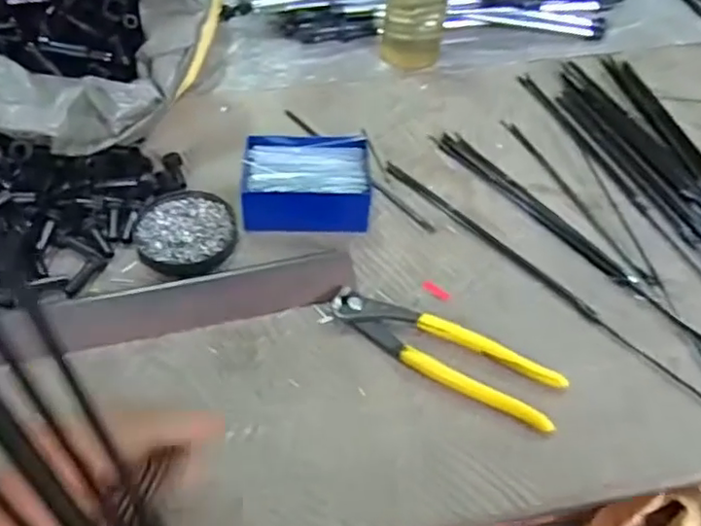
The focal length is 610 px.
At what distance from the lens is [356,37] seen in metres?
0.752

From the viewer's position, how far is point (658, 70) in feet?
2.538

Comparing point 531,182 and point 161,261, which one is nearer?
point 161,261

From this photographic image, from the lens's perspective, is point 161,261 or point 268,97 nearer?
point 161,261

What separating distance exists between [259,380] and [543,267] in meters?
0.257

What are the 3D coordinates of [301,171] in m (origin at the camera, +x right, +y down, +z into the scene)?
(-0.042, -0.079, 0.526)

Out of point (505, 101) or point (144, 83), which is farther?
point (505, 101)

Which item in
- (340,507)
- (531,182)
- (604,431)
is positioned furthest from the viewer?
(531,182)

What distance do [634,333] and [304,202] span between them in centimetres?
27.4

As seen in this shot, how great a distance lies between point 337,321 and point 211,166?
21.6 cm

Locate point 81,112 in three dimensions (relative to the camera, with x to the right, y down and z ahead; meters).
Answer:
(-0.230, -0.128, 0.500)

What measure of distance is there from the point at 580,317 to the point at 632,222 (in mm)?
138

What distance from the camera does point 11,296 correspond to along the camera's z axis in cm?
45.3

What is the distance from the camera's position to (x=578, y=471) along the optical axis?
40.3 cm

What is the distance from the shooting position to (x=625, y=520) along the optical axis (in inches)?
43.12

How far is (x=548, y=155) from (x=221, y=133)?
334 millimetres

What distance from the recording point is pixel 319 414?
16.33 inches

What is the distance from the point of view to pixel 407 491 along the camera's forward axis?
0.391 m

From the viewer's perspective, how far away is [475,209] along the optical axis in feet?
1.853

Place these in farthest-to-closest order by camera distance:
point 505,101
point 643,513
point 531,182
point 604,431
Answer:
point 643,513, point 505,101, point 531,182, point 604,431

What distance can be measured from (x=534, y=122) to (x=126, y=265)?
446mm

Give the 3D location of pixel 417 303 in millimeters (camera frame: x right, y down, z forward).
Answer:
(51, 31, 486)

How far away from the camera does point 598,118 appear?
0.674 m
